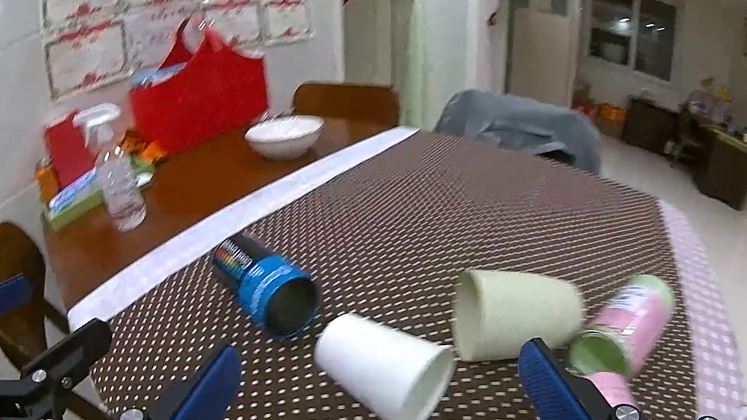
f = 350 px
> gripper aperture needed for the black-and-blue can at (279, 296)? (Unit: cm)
5.9 centimeters
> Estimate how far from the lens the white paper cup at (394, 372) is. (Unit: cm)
21.2 centimeters
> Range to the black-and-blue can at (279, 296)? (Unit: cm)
28.9 centimeters
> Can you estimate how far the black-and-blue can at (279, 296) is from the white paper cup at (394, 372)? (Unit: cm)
12.9 centimeters
